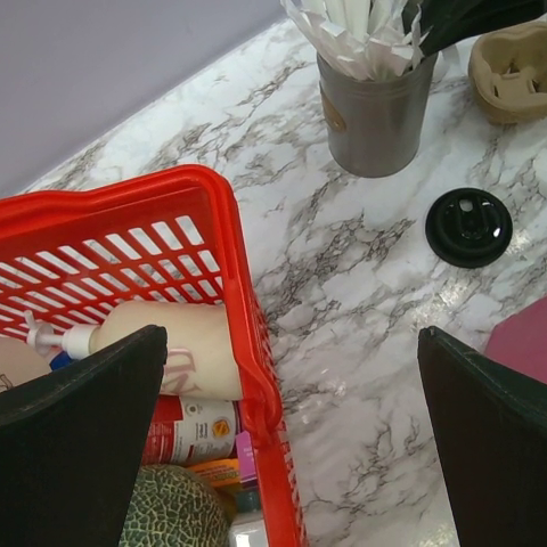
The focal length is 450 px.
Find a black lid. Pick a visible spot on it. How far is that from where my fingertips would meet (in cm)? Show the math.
Where the fingertips would meet: pixel (290, 335), depth ≈ 14.9 cm
Black lid: pixel (466, 226), depth ≈ 46.4 cm
Forward = object depth - fingertip depth = 46.4 - 14.9 = 31.5 cm
Right of the fingertips ≈ 17.0 cm
Down from the fingertips ≈ -7.4 cm
Distance = sqrt(forward^2 + right^2 + down^2) = sqrt(31.5^2 + 17.0^2 + (-7.4)^2) = 36.6 cm
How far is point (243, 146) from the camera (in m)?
0.541
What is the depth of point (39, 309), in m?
0.371
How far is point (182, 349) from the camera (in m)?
0.342
